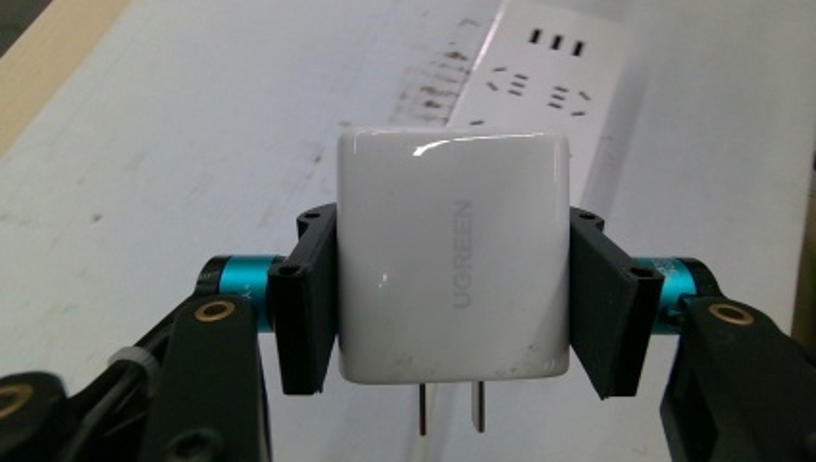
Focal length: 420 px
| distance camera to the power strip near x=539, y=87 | 25.6 centimetres. |
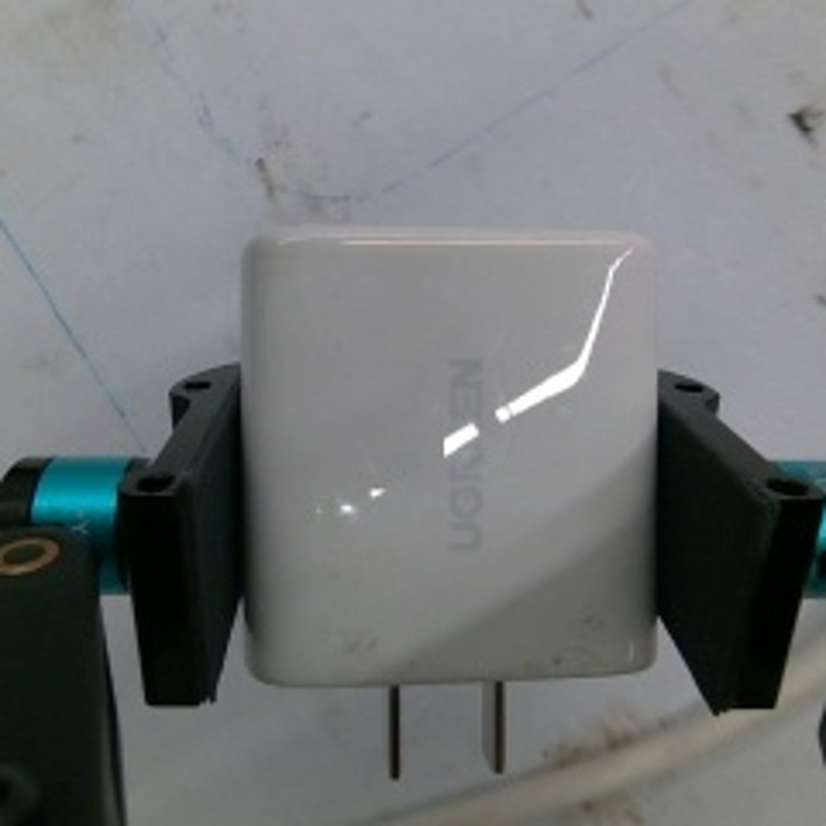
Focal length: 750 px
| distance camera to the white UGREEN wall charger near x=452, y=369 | 8.7 centimetres. |
